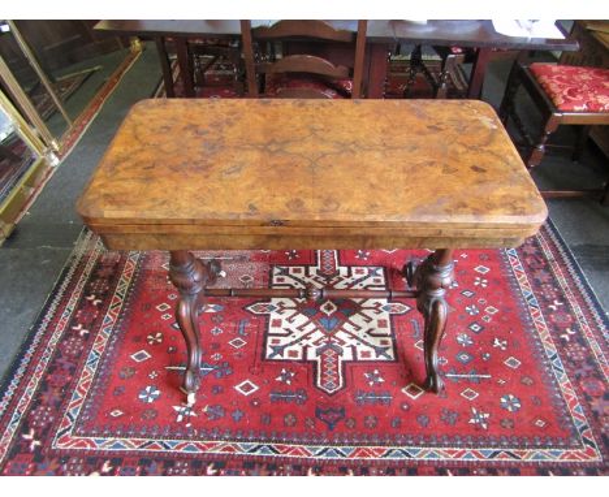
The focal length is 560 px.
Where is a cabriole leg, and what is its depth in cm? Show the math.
Pixel: (189, 308)
Opposite edges: (188, 251), (191, 403)
Size in the image = √((191 - 188)² + (403 - 251)²) = 152 px
True size ≈ 38.3 cm
Distance = focal length × true size / size in the image = 560 × 38.3 / 152 = 141.1 cm
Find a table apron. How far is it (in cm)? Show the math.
Pixel: (310, 240)
Opposite edges: (103, 240), (525, 236)
Size in the image = √((525 - 103)² + (240 - 236)²) = 422 px
True size ≈ 88.5 cm
Distance = focal length × true size / size in the image = 560 × 88.5 / 422 = 117.4 cm
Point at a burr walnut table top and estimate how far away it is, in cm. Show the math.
Pixel: (309, 177)
Opposite edges: (90, 181), (527, 177)
Size in the image = √((527 - 90)² + (181 - 177)²) = 437 px
True size ≈ 94.1 cm
Distance = focal length × true size / size in the image = 560 × 94.1 / 437 = 120.6 cm
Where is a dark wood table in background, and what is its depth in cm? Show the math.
Pixel: (376, 43)
Opposite edges: (95, 27), (575, 47)
Size in the image = √((575 - 95)² + (47 - 27)²) = 480 px
True size ≈ 158.9 cm
Distance = focal length × true size / size in the image = 560 × 158.9 / 480 = 185.4 cm
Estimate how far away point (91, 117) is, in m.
2.554
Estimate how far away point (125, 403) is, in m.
1.468
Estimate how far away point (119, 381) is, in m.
1.513
